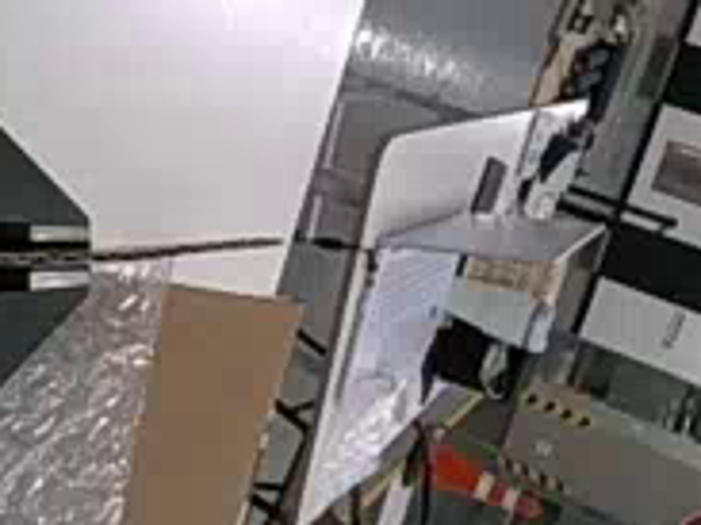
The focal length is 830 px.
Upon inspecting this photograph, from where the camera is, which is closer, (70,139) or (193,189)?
(70,139)

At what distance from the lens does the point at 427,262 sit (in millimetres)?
1273

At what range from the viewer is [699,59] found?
913.0 cm

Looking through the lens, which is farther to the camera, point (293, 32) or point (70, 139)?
point (293, 32)

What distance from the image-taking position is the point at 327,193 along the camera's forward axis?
2.49 m

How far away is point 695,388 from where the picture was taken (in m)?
9.58

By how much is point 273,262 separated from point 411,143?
1.696 feet

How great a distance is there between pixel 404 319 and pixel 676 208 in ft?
29.67

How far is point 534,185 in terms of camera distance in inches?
66.65

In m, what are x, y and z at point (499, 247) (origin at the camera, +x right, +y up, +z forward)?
(0.197, 0.020, 1.076)

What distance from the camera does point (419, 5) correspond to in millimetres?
2754

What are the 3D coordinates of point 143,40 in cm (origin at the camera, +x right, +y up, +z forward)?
(-9.8, 10.7, 40.7)

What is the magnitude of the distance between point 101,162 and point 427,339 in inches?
41.94

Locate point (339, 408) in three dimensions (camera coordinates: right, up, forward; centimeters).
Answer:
(-1.3, -20.1, 115.4)

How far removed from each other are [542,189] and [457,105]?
1752mm

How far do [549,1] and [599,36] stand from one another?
99.6cm

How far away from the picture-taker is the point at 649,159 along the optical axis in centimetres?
951.4

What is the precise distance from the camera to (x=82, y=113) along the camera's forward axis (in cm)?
39.0

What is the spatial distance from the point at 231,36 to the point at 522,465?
26.402 feet

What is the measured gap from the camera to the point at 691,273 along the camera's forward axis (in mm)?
9452
